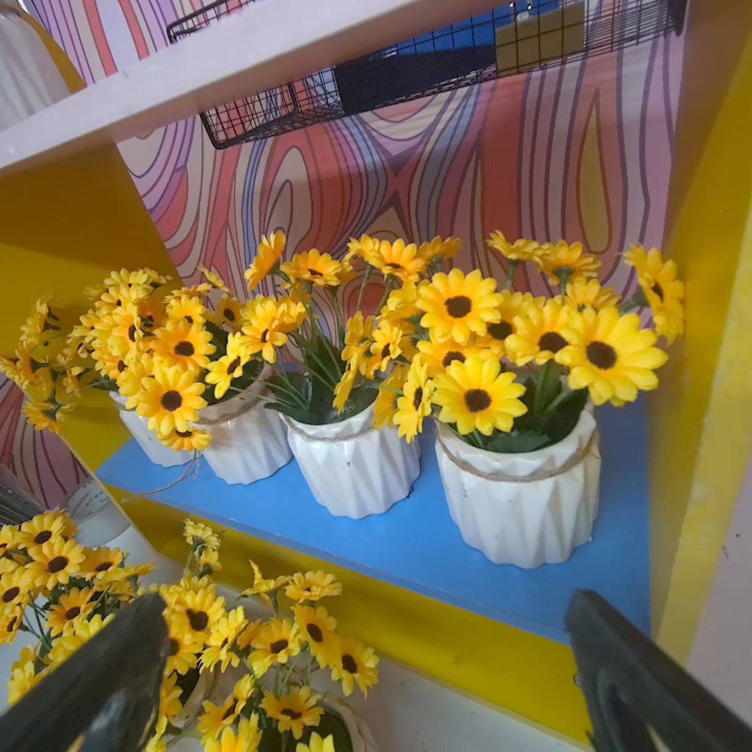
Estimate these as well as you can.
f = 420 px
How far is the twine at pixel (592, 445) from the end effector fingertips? 0.171 m
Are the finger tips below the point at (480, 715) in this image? no
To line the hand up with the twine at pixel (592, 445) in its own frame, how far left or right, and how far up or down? 0.115 m right and 0.041 m down
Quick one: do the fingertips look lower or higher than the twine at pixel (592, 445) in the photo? lower
